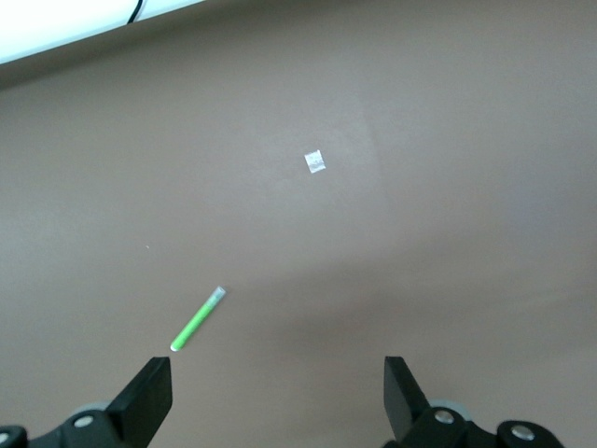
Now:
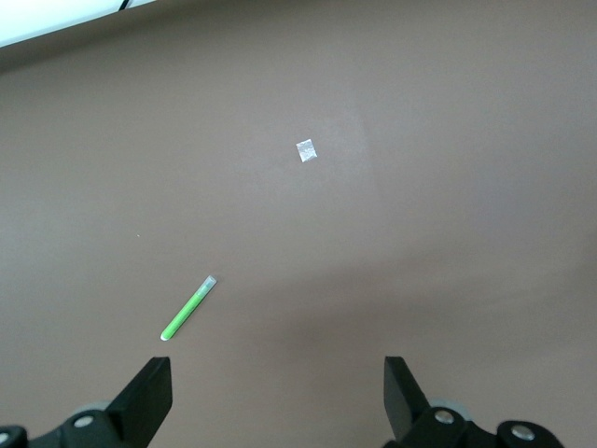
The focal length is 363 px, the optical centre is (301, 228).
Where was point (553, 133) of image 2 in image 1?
[562, 144]
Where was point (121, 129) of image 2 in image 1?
[130, 141]
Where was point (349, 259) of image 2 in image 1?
[358, 270]
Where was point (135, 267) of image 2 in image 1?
[145, 278]
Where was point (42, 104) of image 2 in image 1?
[51, 116]
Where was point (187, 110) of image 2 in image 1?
[195, 122]
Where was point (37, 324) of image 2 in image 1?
[48, 334]
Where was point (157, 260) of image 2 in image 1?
[166, 271]
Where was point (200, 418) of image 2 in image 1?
[209, 428]
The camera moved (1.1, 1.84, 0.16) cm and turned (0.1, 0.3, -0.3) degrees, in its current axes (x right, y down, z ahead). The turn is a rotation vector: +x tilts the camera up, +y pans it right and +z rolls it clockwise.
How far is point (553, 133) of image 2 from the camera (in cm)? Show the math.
Match in image 1: (562, 144)
Lens distortion: small
Corrected for the turn = (562, 144) rotated by (-0.1, -0.3, 0.3) degrees = (559, 146)
Disparity in y = 146 - 133 = 13 px
Pixels from centre = 146 - 228 = -82 px
Depth = (focal length * move down - pixels from centre * move ahead) / disparity = (363 * 1.84 - (-82) * 0.16) / 13 = (667.92 - (-13.12)) / 13 = 681.04 / 13 = 52.4 cm
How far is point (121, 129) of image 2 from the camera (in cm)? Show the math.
Match in image 1: (130, 141)
Lens distortion: small
Corrected for the turn = (130, 141) rotated by (-0.1, -0.3, 0.3) degrees = (128, 141)
Disparity in y = 141 - 129 = 12 px
Pixels from centre = 141 - 228 = -87 px
Depth = (focal length * move down - pixels from centre * move ahead) / disparity = (363 * 1.84 - (-87) * 0.16) / 12 = (667.92 - (-13.92)) / 12 = 681.84 / 12 = 56.8 cm
